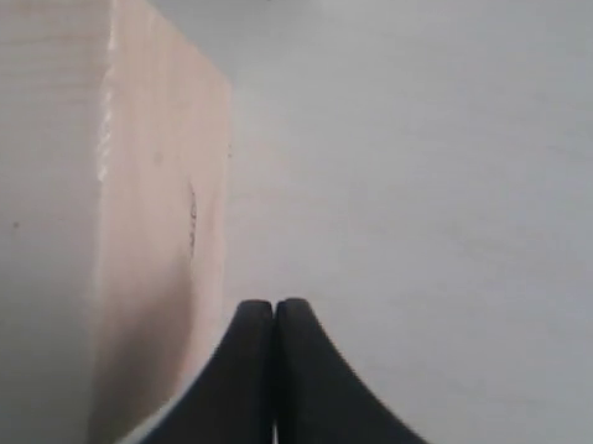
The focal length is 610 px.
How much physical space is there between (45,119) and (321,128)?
0.10 m

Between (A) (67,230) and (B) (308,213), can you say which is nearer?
(A) (67,230)

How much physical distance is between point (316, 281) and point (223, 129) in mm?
50

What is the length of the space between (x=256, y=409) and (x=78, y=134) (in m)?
0.05

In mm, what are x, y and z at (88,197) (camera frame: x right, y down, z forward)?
(-31, -4, 89)

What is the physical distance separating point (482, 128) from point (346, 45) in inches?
1.74

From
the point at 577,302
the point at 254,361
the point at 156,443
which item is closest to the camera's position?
the point at 156,443

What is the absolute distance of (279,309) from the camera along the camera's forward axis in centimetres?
11.2

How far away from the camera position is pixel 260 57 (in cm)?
17.6

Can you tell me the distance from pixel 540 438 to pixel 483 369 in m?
0.02

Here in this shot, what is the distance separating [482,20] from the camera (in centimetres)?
16.7

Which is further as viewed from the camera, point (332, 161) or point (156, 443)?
point (332, 161)

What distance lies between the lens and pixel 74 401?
3.55 inches

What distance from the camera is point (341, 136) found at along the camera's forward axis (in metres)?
0.17

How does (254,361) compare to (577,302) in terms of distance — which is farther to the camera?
(577,302)

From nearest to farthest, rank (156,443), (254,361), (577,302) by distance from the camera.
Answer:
(156,443)
(254,361)
(577,302)

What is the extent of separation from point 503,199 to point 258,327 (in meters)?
0.09

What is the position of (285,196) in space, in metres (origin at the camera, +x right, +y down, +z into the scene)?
(-0.003, -0.007, 0.174)

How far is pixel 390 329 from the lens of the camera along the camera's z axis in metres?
0.17

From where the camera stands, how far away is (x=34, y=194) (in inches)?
3.55

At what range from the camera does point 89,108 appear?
8.9 cm

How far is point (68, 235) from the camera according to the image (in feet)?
0.29

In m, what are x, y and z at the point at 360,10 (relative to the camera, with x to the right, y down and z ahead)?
(0.018, -0.060, 0.172)
